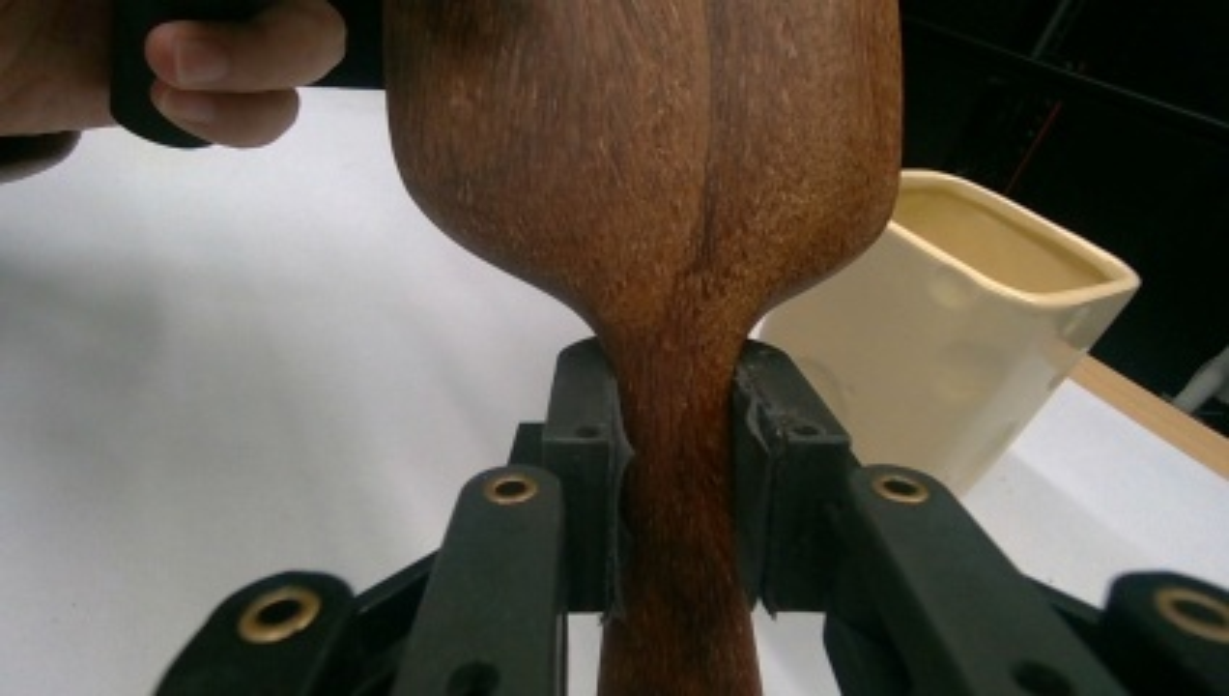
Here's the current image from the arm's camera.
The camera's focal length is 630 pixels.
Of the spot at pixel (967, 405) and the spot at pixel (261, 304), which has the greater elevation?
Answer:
the spot at pixel (967, 405)
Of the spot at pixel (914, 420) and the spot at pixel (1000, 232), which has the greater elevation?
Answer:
the spot at pixel (1000, 232)
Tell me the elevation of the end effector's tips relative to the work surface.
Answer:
10.4 centimeters
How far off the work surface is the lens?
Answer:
17.3 centimeters
